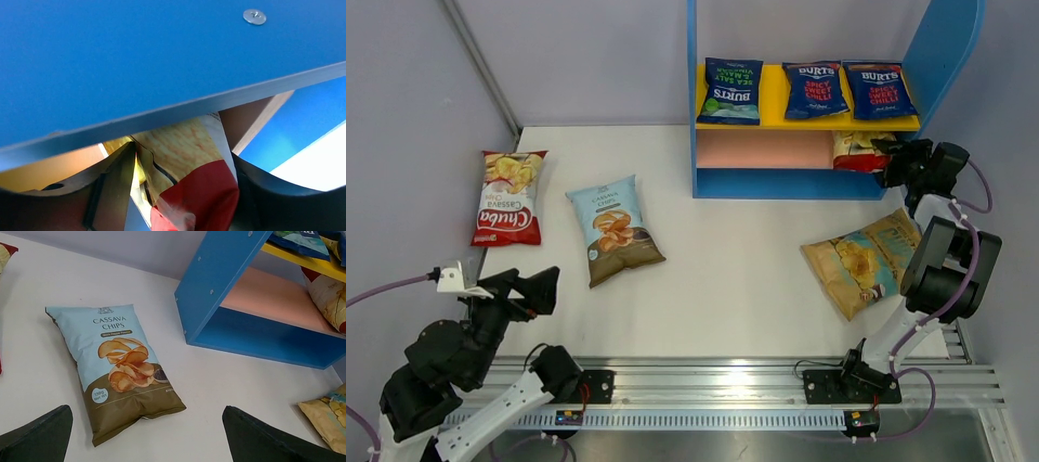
[INFO] sideways alignment to the cassava chips bag seen at (x=115, y=368): left by 6.2cm
[INFO] gripper advance to level with the cassava chips bag seen at (x=115, y=368): 21.7cm
